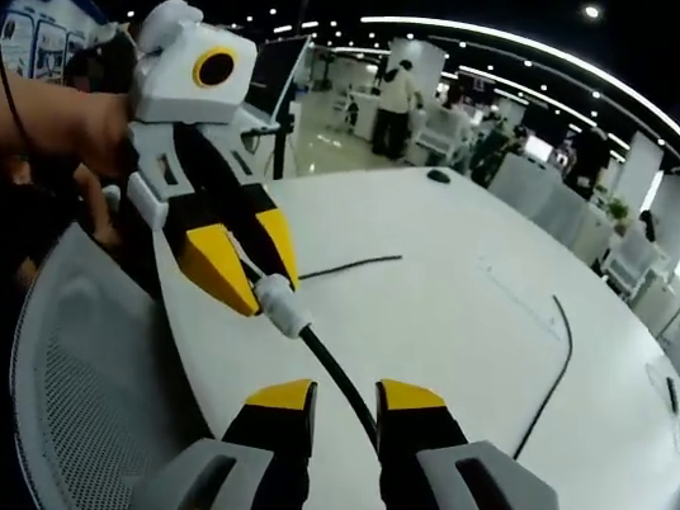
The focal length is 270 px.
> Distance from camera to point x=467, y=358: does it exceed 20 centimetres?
Yep
